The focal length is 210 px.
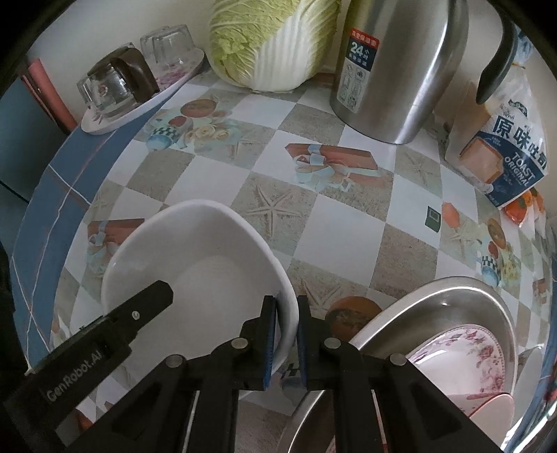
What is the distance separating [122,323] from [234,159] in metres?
0.172

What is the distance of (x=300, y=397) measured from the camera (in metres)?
0.136

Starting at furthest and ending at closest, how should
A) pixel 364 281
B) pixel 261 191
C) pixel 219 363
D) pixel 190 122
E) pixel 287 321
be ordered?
pixel 190 122
pixel 261 191
pixel 364 281
pixel 287 321
pixel 219 363

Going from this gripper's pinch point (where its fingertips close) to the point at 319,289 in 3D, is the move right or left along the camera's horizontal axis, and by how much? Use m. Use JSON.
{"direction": "right", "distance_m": 0.027}

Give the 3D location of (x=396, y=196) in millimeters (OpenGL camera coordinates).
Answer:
(112, 48, -186)

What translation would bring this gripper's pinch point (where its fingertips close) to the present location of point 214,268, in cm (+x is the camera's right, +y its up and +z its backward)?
(-4.9, 2.0, -1.7)

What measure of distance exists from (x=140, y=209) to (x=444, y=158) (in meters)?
0.371

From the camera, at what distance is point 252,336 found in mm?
86

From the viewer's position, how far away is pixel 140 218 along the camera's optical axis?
177mm

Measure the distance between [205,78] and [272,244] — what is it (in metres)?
0.292

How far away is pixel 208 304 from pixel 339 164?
0.567ft

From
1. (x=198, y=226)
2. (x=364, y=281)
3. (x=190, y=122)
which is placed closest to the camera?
(x=198, y=226)

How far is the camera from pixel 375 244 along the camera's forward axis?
172mm

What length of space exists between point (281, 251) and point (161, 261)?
0.091 meters

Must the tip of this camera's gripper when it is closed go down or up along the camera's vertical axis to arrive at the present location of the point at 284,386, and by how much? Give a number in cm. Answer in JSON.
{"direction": "down", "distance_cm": 7.2}

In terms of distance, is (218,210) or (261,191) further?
(261,191)

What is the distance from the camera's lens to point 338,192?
0.609 ft

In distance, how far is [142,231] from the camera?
10.8 centimetres

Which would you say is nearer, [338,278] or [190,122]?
[338,278]

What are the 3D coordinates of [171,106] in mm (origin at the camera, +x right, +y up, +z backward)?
(-157, 196, -224)

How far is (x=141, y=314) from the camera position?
0.100m

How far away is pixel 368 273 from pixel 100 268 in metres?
0.260

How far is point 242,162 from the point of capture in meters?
0.194

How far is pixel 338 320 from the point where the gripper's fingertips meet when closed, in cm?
5.4

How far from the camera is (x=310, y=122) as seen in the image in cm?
21.4

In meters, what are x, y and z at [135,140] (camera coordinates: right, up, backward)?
(-0.194, 0.139, -0.208)
